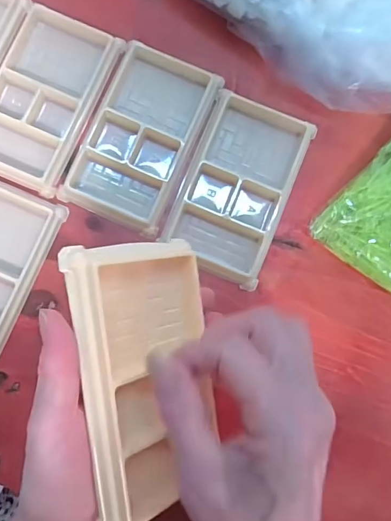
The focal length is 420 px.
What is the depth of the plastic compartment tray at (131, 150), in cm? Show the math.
Edge pixels: (178, 59), (104, 216)
True size ≈ 13.3 cm
Apparent size = √((178 − 104)² + (216 − 59)²) = 174 px
Distance from the camera = focal length × true size / apparent size = 420 × 13.3 / 174 = 32.1 cm
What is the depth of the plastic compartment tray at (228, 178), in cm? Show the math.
Edge pixels: (270, 108), (204, 269)
True size ≈ 13.1 cm
Apparent size = √((270 − 204)² + (269 − 108)²) = 174 px
Distance from the camera = focal length × true size / apparent size = 420 × 13.1 / 174 = 31.6 cm
